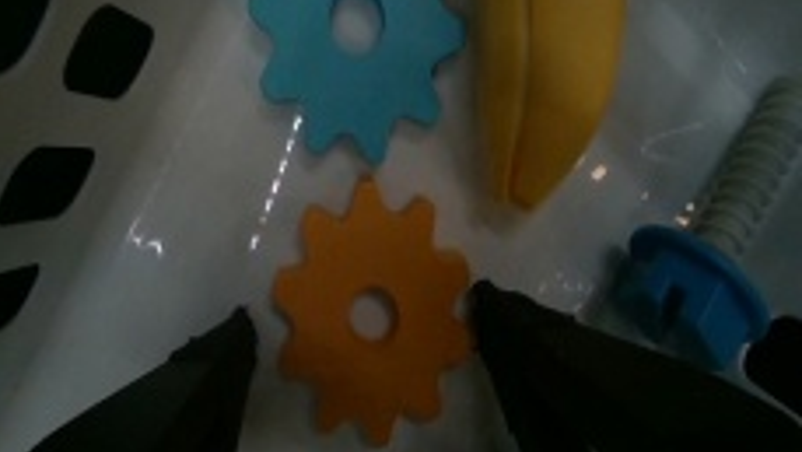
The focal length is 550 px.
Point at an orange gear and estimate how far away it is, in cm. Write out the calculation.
Position in the image: (358, 380)
Endpoints: (289, 317), (454, 309)
Apparent size = √((454 - 289)² + (317 - 309)²) = 165 px
Real size ≈ 4.3 cm
Distance = focal length × real size / apparent size = 550 × 4.3 / 165 = 14.3 cm
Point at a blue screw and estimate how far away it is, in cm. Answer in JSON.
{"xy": [688, 292], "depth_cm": 12.4}
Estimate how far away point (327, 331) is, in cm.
14.5
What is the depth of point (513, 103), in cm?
12.2
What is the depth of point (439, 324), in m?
0.145
